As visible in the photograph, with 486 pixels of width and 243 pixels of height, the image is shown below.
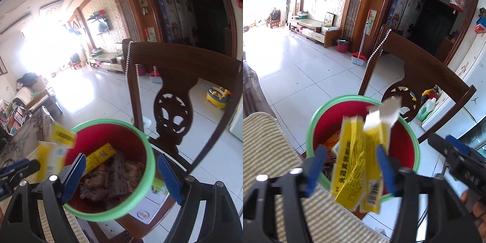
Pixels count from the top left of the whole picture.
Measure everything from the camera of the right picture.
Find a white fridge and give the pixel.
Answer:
(483, 75)

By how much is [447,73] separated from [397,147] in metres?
0.312

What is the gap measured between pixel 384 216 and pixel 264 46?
355.1 cm

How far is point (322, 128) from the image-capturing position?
0.859 feet

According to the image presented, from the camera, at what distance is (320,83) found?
1407mm

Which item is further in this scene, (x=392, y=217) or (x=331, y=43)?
(x=331, y=43)

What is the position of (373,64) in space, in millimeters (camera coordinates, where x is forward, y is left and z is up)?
(448, -39, 226)

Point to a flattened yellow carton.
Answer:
(352, 166)

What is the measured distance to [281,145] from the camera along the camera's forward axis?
221 mm

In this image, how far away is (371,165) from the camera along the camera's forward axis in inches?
5.14

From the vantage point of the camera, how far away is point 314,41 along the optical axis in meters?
2.084

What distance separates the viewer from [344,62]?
181.0cm

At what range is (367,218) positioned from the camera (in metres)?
0.742

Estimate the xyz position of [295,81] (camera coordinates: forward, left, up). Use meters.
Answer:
(1.309, 0.871, 0.499)

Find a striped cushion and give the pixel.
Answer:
(245, 162)

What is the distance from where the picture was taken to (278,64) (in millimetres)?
1409

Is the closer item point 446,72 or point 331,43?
point 446,72

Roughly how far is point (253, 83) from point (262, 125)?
0.696ft

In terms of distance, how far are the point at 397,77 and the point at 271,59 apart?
2.269 meters

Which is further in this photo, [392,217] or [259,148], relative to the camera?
[392,217]
